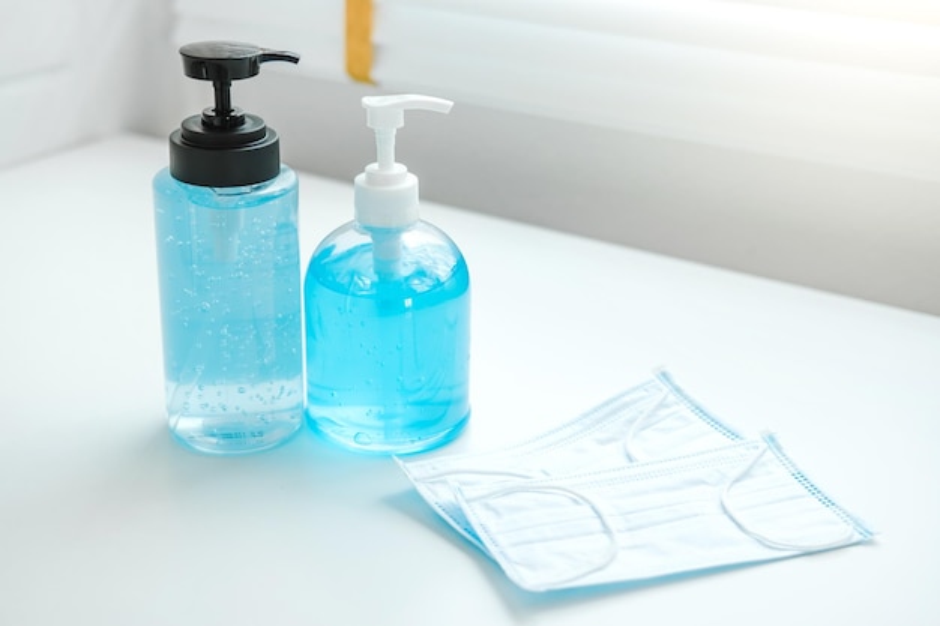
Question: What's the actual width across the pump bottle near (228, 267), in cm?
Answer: 6.5 cm.

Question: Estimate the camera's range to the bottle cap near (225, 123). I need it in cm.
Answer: 87.7 cm.

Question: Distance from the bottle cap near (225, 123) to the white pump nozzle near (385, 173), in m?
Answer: 0.076 m.

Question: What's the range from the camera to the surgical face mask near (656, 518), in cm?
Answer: 88.1 cm.

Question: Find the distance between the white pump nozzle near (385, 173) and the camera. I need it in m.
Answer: 0.894 m.

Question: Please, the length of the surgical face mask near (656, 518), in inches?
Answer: 6.8 in.

